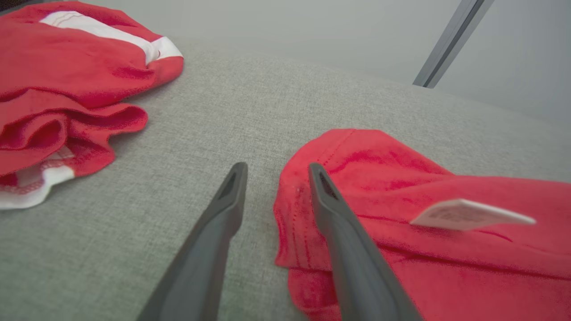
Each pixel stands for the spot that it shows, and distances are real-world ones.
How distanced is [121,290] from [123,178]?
2.39 inches

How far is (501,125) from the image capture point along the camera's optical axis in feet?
0.720

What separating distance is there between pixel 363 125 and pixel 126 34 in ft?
0.776

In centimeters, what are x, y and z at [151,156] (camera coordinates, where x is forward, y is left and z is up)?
(13.6, 8.4, -0.1)

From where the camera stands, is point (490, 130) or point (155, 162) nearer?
point (155, 162)

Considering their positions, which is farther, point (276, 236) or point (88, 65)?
point (88, 65)

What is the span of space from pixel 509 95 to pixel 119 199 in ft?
2.643

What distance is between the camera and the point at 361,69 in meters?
0.558

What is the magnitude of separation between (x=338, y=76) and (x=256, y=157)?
0.165 meters

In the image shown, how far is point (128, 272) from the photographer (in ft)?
0.307

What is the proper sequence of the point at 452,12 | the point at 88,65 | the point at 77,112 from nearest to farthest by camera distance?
the point at 77,112 < the point at 88,65 < the point at 452,12

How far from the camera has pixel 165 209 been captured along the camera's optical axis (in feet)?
0.375

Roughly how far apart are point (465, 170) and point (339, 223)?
0.481 feet

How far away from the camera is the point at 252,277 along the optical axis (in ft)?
0.321

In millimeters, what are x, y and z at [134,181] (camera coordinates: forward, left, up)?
(123, 86, -16)

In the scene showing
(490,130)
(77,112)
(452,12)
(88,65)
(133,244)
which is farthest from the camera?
(452,12)

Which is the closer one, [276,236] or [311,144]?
[276,236]

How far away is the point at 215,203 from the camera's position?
0.081m

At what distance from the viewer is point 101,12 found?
235mm

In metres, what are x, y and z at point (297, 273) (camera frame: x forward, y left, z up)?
(0.103, -0.006, -0.057)

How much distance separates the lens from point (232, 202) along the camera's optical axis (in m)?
0.081

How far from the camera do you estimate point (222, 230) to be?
72 mm

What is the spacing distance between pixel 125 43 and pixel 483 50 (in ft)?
2.249
